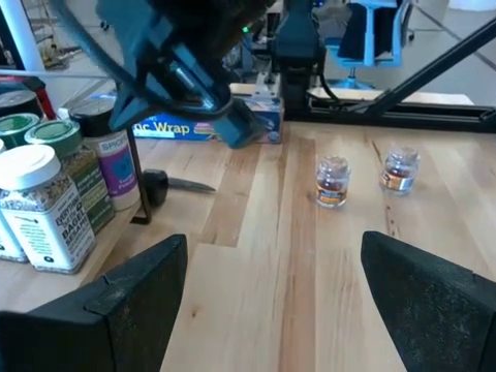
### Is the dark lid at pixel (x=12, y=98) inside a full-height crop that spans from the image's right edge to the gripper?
No

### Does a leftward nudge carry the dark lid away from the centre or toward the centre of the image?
Away from the centre

